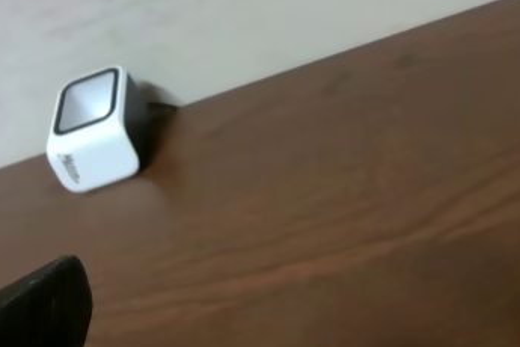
* **width of the scanner:** 11.7 centimeters.
* **depth reading for the scanner:** 48.1 centimeters.
